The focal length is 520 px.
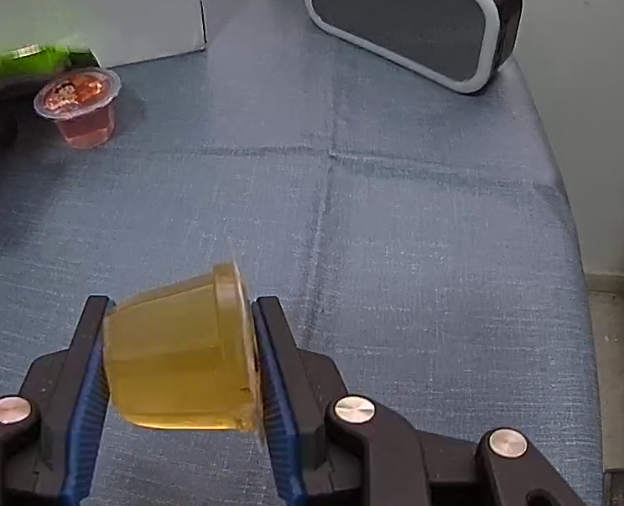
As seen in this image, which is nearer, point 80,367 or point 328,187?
point 80,367

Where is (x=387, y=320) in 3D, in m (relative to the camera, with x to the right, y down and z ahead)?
(0.030, 0.026, 0.199)

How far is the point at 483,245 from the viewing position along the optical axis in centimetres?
22.3

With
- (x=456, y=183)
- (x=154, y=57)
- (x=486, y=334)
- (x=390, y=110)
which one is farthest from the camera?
(x=154, y=57)

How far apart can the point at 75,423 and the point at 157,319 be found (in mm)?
30

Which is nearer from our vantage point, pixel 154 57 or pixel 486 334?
pixel 486 334

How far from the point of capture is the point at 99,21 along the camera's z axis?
0.888 ft

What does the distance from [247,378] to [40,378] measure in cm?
3.8

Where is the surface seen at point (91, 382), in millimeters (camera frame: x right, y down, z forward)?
(-37, 24, 83)

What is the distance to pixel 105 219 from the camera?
222 millimetres

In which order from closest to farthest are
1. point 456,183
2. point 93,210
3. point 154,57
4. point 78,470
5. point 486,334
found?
1. point 78,470
2. point 486,334
3. point 93,210
4. point 456,183
5. point 154,57

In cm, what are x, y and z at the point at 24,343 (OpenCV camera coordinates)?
(-11.1, 3.9, 18.1)

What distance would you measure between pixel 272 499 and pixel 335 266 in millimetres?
96

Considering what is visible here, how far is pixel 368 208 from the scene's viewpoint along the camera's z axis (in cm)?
23.3

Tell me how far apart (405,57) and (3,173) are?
0.245m

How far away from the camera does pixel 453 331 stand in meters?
0.197

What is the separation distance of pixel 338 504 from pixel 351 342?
0.121m

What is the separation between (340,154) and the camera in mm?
254

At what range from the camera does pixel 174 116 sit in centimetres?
26.9

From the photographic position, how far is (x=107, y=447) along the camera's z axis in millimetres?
161

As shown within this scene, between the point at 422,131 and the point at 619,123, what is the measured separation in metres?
0.548

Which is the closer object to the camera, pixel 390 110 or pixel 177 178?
pixel 177 178

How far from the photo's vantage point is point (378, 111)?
0.905 feet
